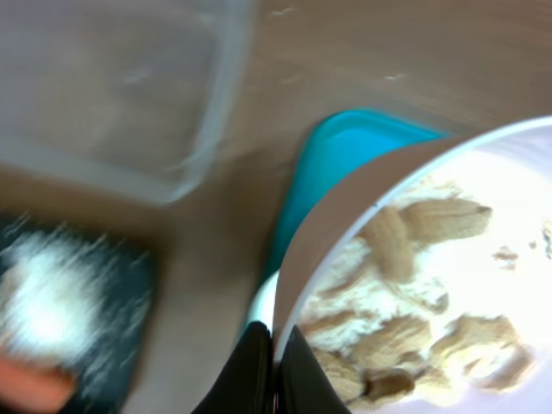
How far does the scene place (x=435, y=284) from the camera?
0.12 m

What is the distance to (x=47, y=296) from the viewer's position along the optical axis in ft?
1.13

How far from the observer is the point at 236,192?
35.1cm

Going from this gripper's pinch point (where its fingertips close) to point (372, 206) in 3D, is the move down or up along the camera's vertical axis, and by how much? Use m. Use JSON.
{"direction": "up", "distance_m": 0.034}

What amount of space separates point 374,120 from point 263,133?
102 mm

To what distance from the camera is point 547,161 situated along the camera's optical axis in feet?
0.32

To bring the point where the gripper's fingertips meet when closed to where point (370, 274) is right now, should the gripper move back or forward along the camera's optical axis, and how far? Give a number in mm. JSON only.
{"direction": "forward", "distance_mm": 21}

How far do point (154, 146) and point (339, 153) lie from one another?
17.1 centimetres

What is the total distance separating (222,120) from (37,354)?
28.2 centimetres

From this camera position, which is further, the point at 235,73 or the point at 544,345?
the point at 235,73

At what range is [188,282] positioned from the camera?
35.5 cm

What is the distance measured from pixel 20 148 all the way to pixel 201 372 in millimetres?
271

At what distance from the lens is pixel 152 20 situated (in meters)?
0.34

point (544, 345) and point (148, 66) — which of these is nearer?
point (544, 345)

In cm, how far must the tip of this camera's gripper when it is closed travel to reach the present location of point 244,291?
26.8

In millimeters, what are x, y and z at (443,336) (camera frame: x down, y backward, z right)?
(43, -122, 55)

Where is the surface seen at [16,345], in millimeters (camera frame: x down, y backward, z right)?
(131, -347, -245)

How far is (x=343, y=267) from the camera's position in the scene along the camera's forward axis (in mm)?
116

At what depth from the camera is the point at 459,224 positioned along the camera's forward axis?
0.11 m

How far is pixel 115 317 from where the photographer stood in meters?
0.35

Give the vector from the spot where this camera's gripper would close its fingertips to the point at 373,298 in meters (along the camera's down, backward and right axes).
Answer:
(-0.005, -0.024, 0.032)

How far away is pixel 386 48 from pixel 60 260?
0.36 m

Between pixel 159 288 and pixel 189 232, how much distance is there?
60mm

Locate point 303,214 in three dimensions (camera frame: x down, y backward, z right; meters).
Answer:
(0.007, -0.348, 0.025)

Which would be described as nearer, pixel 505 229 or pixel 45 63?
pixel 505 229
